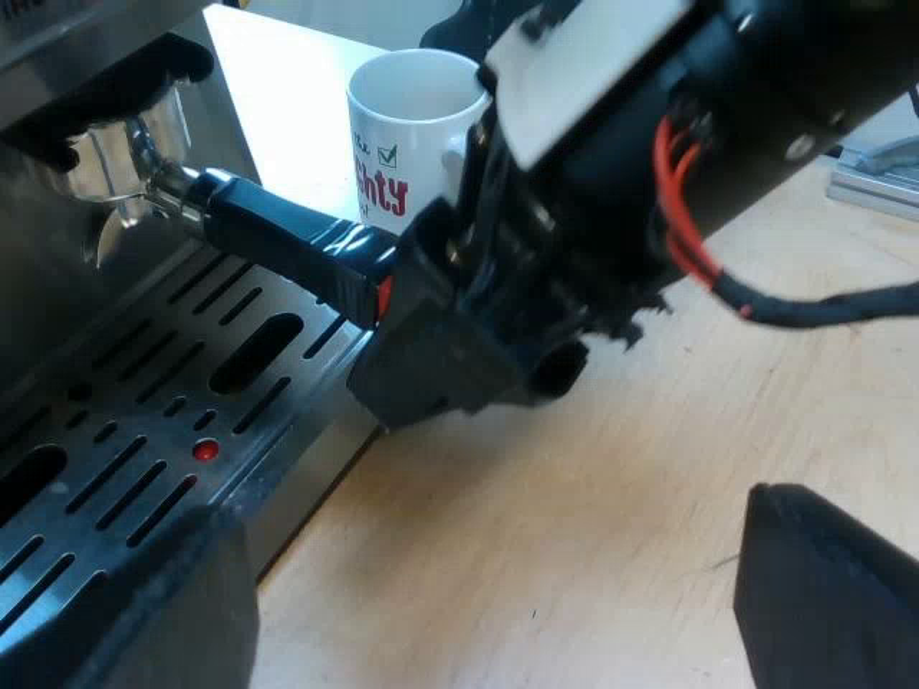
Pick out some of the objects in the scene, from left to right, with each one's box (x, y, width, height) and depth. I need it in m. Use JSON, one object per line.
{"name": "silver espresso machine", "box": [0, 0, 375, 657], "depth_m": 0.385}
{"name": "white mug", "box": [347, 49, 143, 184], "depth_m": 0.534}

